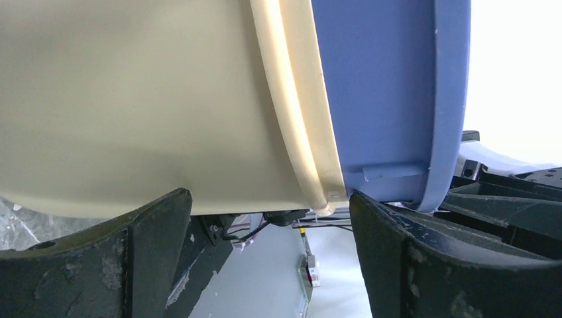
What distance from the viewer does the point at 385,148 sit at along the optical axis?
12.3cm

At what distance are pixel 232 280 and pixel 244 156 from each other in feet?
1.49

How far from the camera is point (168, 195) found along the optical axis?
126 millimetres

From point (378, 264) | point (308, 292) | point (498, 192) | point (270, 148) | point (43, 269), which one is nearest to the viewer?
point (43, 269)

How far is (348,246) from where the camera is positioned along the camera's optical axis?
1060 mm

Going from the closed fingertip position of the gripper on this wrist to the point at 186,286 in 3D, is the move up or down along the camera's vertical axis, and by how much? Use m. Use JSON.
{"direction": "down", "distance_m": 0.166}

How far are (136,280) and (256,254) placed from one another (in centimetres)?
56.3

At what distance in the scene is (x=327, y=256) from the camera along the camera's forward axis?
3.466ft

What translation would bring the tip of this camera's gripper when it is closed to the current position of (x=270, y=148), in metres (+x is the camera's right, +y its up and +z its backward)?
(0.001, 0.024, 0.008)

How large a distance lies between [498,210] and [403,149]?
0.08 metres

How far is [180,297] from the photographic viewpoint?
402 millimetres

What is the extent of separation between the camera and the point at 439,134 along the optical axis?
110mm

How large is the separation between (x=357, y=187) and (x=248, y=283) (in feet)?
1.69

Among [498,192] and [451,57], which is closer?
[451,57]

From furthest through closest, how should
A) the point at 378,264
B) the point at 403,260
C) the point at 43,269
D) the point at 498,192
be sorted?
the point at 498,192 > the point at 378,264 > the point at 403,260 > the point at 43,269

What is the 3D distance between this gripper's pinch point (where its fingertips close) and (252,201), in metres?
0.02

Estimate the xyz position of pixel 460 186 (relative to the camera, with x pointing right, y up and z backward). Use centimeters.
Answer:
(13.0, -1.8, -20.4)

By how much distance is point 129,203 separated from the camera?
0.531 ft

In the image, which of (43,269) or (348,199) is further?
(348,199)

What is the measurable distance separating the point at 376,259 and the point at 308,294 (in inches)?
35.01

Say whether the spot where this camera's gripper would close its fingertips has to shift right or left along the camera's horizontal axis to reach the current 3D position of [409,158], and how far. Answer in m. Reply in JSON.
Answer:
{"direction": "right", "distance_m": 0.061}

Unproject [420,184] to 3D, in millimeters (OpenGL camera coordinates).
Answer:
(65, -11, -131)

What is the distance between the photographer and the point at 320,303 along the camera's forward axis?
103.5cm

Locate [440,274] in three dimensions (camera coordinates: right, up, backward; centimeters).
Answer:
(3.6, -2.6, -6.4)

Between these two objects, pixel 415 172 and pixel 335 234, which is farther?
pixel 335 234

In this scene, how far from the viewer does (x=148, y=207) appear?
10.9cm
